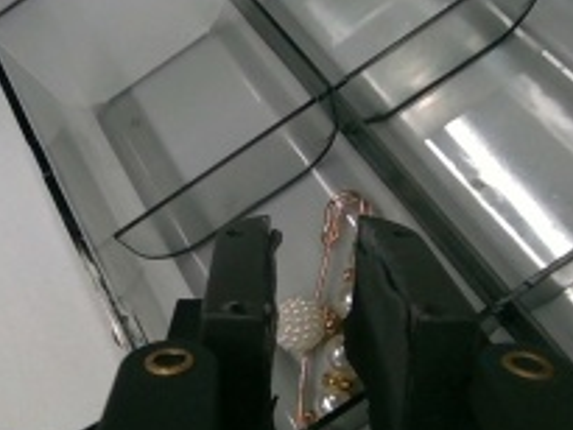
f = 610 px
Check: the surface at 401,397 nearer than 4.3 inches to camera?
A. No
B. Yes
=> B.
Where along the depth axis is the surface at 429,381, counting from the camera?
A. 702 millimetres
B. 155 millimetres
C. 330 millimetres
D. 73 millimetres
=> D.
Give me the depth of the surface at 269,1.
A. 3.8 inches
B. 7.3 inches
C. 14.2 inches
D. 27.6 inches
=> B.
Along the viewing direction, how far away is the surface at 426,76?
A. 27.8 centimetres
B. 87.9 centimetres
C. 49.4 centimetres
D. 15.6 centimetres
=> D.
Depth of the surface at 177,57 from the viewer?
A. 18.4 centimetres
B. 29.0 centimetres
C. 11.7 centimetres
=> A.
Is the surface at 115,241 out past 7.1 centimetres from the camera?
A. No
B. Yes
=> B.
